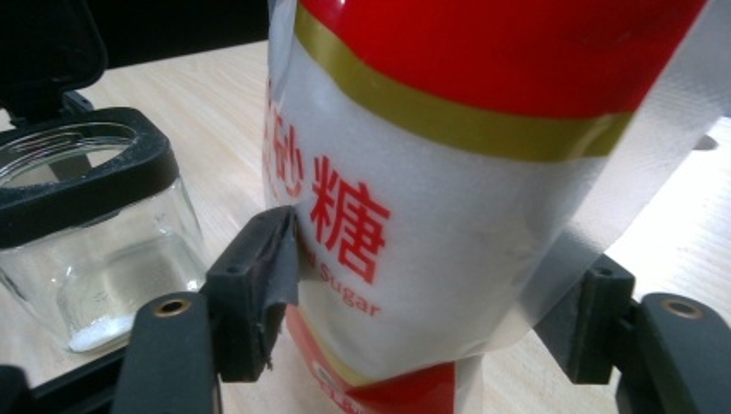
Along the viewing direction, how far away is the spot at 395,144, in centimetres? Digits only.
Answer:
6.2
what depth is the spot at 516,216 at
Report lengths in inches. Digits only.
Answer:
2.4
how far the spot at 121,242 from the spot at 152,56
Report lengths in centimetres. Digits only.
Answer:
52.8
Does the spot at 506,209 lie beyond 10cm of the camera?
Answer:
Nope
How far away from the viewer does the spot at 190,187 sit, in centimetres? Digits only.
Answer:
27.9
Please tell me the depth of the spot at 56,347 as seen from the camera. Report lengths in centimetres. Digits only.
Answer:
17.4
